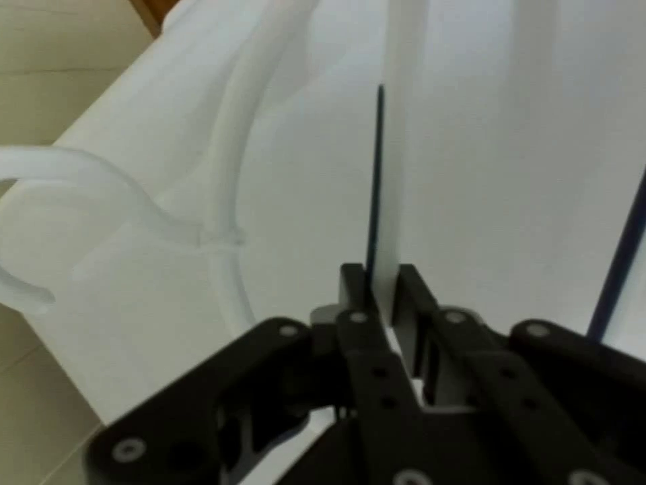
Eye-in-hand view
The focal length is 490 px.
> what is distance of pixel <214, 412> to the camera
I'd say 91 millimetres.
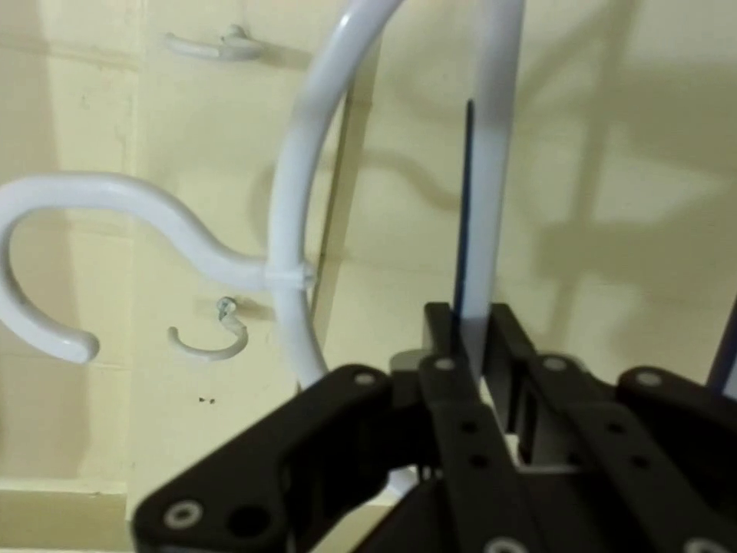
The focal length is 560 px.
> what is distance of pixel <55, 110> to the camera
I'd say 266 millimetres.
